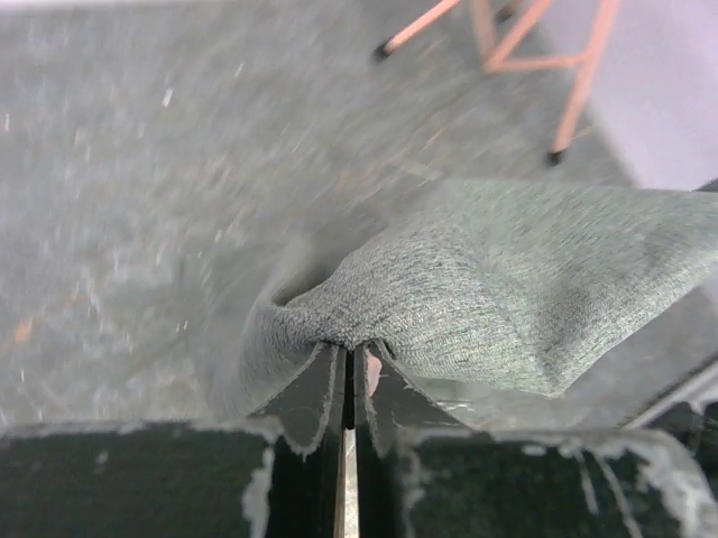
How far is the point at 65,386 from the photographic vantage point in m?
0.411

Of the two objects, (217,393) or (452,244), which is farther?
(217,393)

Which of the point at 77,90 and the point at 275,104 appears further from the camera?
the point at 275,104

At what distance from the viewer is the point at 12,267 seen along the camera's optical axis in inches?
16.96

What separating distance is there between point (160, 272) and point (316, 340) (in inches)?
15.04

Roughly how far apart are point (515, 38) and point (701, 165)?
0.336 m

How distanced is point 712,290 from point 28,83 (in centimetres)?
94.7

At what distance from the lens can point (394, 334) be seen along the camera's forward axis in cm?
14.3

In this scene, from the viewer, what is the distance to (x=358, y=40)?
68.0 centimetres

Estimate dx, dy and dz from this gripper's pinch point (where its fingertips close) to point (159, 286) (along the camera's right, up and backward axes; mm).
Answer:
(-190, 2, -318)

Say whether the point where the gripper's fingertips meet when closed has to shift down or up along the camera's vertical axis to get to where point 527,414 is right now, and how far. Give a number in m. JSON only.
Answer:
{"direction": "down", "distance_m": 0.146}

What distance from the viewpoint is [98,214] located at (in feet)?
1.552

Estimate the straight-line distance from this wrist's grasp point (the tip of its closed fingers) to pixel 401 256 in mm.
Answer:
33

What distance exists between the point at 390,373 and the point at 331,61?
0.629 meters

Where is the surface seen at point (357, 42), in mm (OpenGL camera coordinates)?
(-3, 319, -679)

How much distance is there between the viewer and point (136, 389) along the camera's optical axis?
428mm

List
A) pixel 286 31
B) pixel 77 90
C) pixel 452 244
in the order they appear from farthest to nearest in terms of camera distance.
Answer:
1. pixel 286 31
2. pixel 77 90
3. pixel 452 244

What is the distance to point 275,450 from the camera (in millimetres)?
34

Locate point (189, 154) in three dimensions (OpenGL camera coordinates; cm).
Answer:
(-18.6, 12.6, -53.0)

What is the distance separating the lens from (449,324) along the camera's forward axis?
15.7 cm

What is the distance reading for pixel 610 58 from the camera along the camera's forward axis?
2.542ft

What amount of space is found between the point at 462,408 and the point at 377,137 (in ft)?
1.145

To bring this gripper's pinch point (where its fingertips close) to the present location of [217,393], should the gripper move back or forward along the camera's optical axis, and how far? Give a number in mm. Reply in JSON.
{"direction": "forward", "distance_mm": 300}

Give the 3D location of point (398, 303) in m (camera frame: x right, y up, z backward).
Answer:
(0.012, -0.011, -0.149)

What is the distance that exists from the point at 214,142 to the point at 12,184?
0.199 m

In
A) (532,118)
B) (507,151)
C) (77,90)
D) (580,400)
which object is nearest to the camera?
(77,90)
